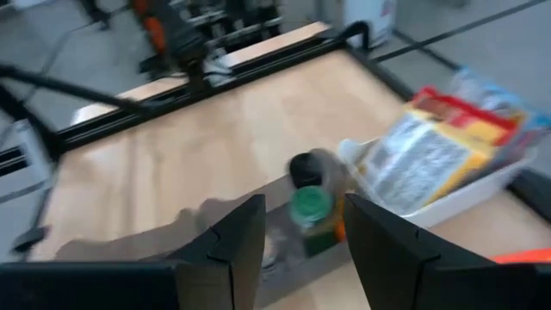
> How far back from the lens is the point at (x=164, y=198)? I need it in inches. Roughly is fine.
20 inches
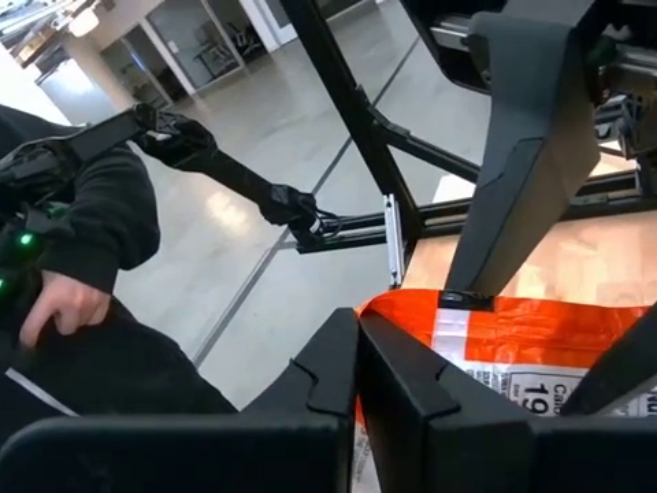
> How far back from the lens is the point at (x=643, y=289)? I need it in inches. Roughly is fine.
21 inches
